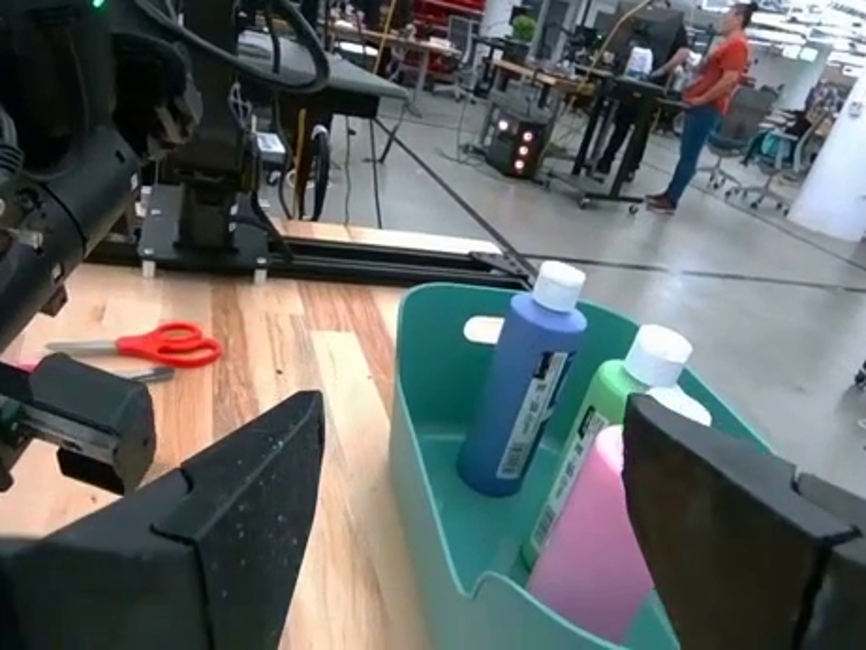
Identify whether the blue bottle at pixel 545,322 is left or right of the gripper in the image.
A. left B. right
B
Is the separation between the teal basket at pixel 466,526 and the tool tip below 19 cm?
A. No B. Yes
A
How far to go forward till I'm level with the blue bottle at pixel 545,322?
A. 38.3 cm B. 60.5 cm C. 24.3 cm
C
